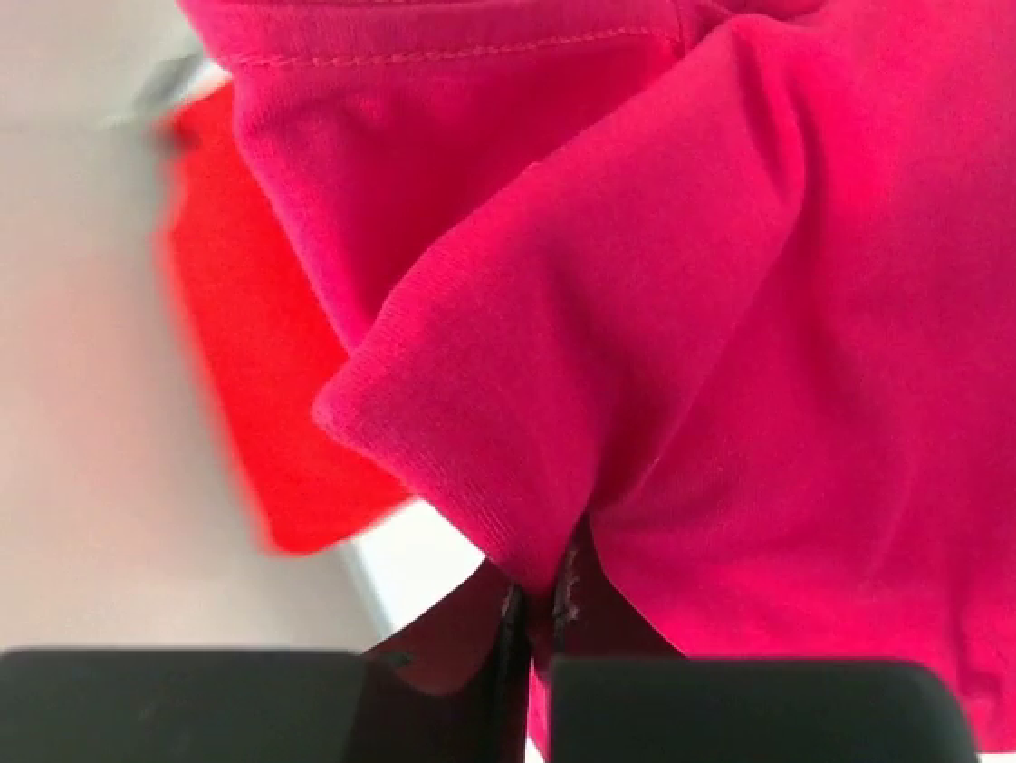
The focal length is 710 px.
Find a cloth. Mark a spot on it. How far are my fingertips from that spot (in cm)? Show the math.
Where the fingertips would meet: at (550, 521), depth ≈ 14.9 cm
Cloth: at (267, 345), depth ≈ 33.8 cm
Ahead = object depth − fingertip depth = 33.8 − 14.9 = 18.9 cm
Right of the fingertips ≈ -14.3 cm
Down from the fingertips ≈ -6.3 cm
Total distance = √(ahead² + right² + down²) = √(18.9² + (-14.3)² + (-6.3)²) = 24.5 cm
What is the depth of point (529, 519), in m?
0.109
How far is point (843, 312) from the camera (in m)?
0.160
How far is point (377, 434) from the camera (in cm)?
9.8
